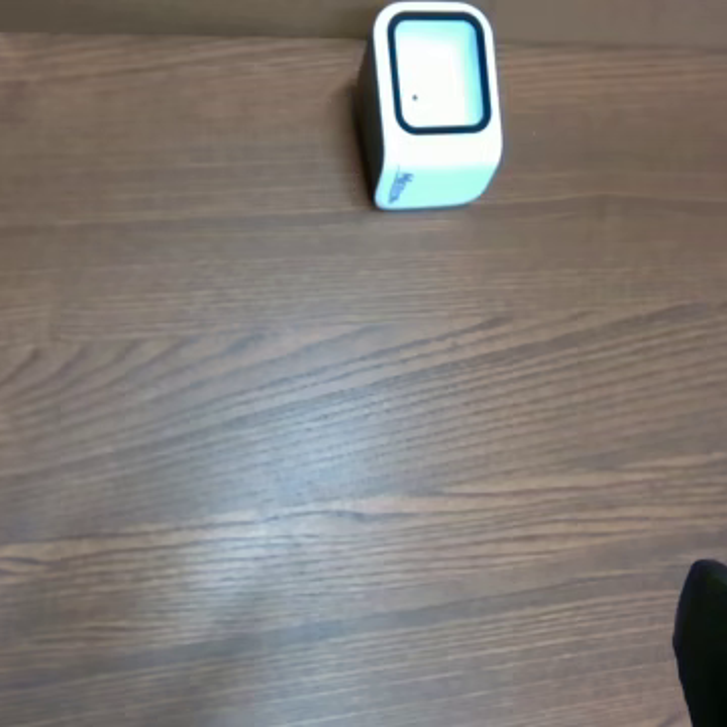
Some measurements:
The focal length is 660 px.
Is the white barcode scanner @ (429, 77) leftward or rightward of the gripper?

right

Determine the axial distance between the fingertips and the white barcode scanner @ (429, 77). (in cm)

42.1

